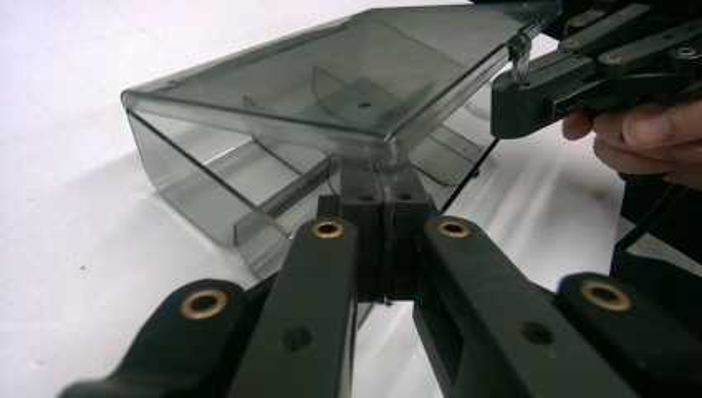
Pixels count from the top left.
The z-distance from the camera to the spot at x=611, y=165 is 21 centimetres.
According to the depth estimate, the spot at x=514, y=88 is 13 centimetres from the camera.
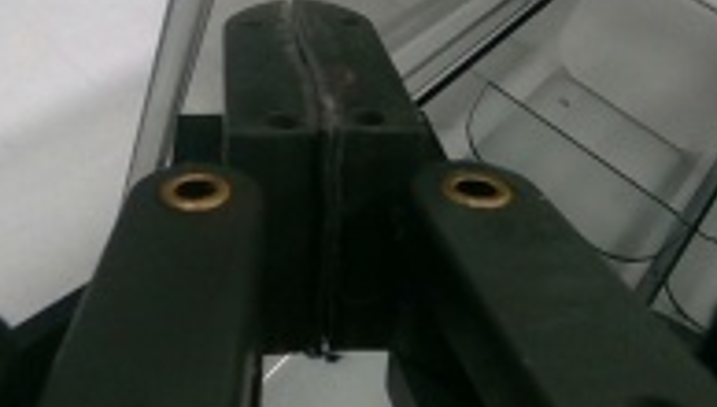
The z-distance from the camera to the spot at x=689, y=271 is 23 centimetres.
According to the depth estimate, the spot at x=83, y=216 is 18 centimetres from the camera.
